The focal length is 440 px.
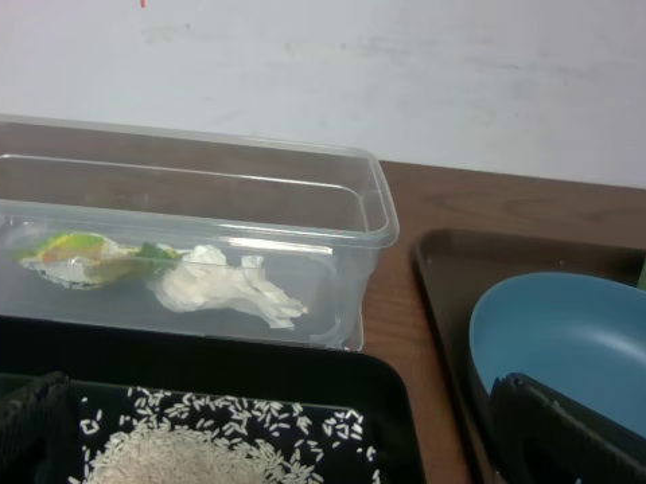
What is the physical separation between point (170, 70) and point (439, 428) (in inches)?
19.57

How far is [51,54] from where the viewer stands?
515mm

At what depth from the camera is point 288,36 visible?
523 millimetres

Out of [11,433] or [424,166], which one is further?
[424,166]

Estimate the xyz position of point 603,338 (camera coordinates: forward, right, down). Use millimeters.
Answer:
(343, 208, 72)

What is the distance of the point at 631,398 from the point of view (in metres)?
0.308

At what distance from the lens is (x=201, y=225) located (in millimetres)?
243

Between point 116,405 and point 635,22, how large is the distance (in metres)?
0.665

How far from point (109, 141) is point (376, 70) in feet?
1.119

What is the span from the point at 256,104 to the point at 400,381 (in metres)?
0.430

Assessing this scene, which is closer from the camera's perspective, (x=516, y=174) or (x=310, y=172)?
(x=310, y=172)

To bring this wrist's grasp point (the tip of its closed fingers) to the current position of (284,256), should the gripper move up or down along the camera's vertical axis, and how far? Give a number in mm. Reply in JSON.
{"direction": "up", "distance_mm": 25}

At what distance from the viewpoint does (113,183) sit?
0.367 metres

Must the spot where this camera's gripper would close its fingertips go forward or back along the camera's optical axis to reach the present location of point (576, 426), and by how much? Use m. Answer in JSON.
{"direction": "back", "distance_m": 0.023}

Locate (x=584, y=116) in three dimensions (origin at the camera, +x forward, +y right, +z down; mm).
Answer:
(593, 337, -163)

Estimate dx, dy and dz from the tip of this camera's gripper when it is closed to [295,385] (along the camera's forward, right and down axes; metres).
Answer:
(0.165, -0.008, 0.052)

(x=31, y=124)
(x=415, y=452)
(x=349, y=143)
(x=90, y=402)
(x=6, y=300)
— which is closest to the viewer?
(x=415, y=452)

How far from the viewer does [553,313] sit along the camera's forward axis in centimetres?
34.6

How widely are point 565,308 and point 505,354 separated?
0.068m

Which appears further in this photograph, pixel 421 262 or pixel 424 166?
pixel 424 166

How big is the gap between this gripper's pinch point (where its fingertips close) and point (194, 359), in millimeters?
173

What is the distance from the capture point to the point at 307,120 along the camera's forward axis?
57.7 centimetres

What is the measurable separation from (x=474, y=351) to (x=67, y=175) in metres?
0.342

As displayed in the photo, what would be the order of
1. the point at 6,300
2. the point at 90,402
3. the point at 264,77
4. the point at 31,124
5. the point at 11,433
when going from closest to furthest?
the point at 11,433 → the point at 90,402 → the point at 6,300 → the point at 31,124 → the point at 264,77

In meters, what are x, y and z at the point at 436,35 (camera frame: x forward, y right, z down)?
(0.532, 0.134, -0.246)

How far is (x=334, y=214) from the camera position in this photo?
37.6cm

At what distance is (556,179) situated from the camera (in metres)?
0.634
